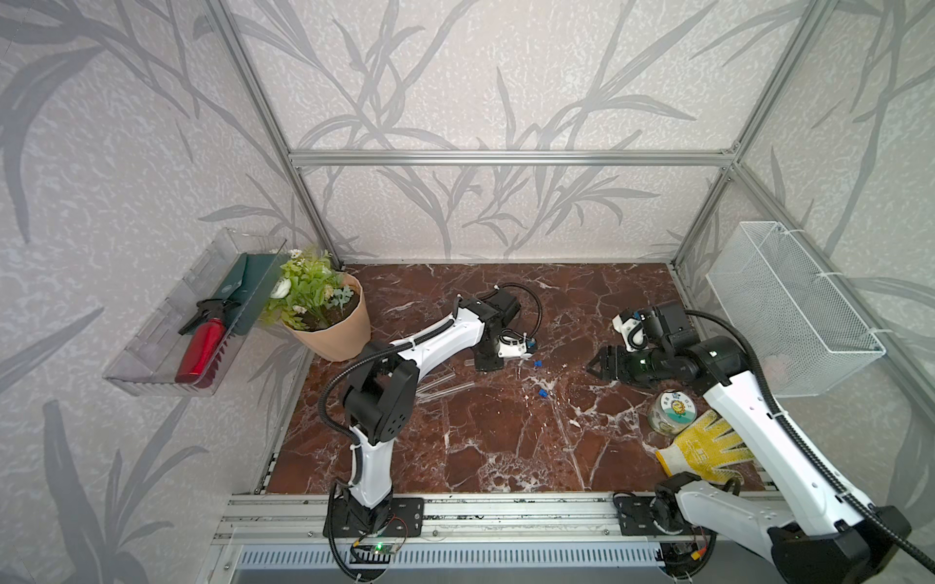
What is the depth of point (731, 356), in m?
0.497
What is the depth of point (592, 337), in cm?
104.2
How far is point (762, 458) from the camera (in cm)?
44.8
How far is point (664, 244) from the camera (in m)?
1.217
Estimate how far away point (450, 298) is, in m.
1.134
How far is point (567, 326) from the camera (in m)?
1.072
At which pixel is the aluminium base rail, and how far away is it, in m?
(585, 522), 0.748 m
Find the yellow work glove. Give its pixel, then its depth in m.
(696, 450), 0.833 m
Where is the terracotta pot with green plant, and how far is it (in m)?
(326, 311), 0.954 m
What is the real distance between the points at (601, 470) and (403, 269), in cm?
83.3
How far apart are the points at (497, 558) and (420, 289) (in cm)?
73.7
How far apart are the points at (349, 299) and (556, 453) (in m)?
0.641
